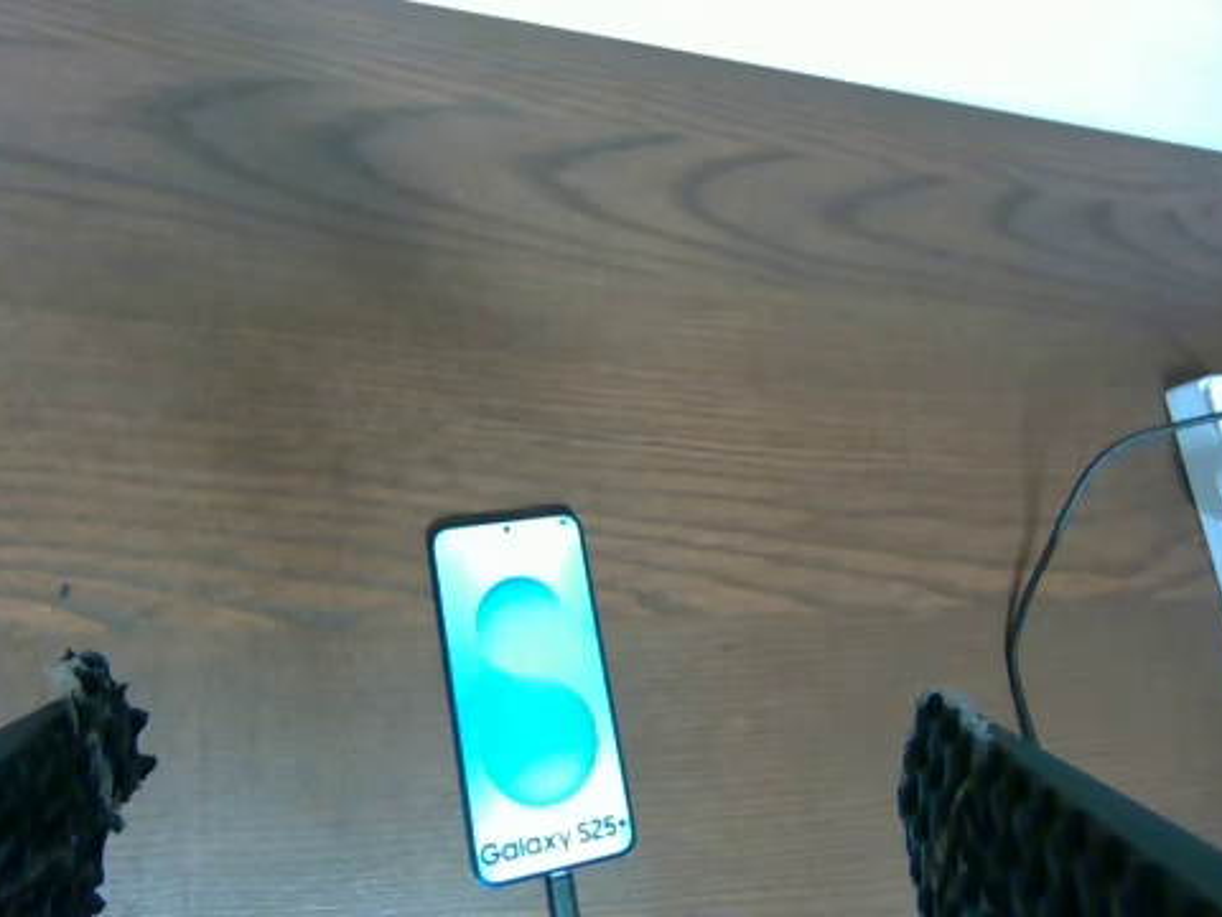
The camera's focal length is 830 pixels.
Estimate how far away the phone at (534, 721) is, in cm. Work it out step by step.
True span: about 15.9 cm
Opposite edges: (502, 514), (557, 869)
Span in pixels = sqrt((557 - 502)^2 + (869 - 514)^2) = 359 px
Depth = focal length * true span / span in pixels = 830 * 15.9 / 359 = 36.8 cm
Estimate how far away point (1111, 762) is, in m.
0.46
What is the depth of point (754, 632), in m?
0.42
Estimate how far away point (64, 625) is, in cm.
33.8
